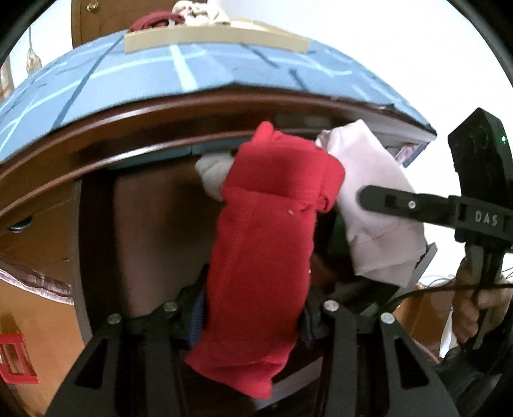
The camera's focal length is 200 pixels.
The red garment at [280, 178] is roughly 4.6 centimeters across.
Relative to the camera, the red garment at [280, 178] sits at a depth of 9.1 centimeters.
